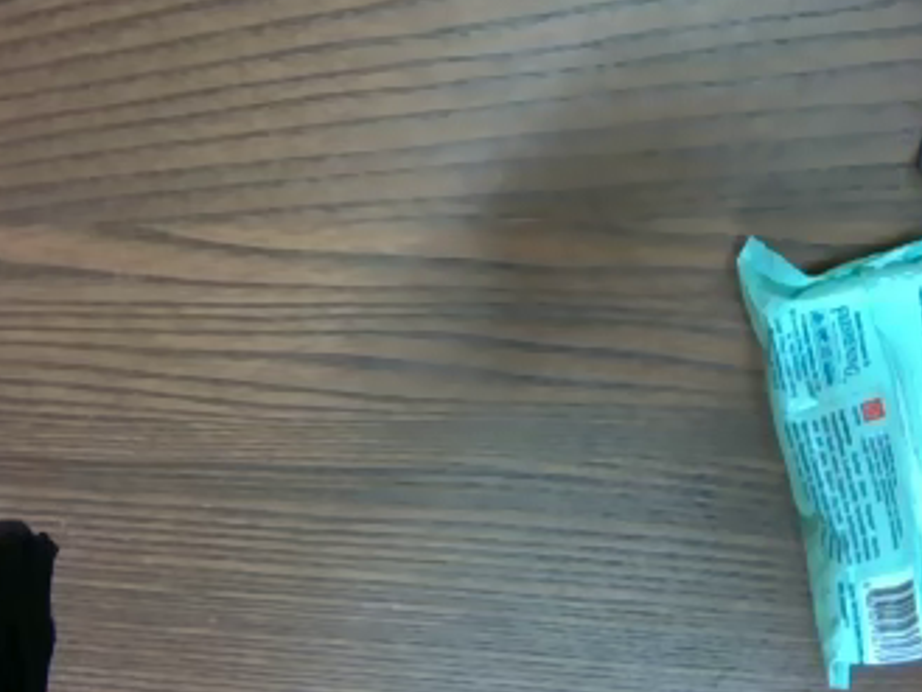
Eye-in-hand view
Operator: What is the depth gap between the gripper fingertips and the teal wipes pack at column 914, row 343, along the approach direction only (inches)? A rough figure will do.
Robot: 5 inches.
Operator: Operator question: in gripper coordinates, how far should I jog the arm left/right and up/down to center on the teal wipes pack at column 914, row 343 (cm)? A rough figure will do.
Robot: 9 centimetres to the right; 4 centimetres down.
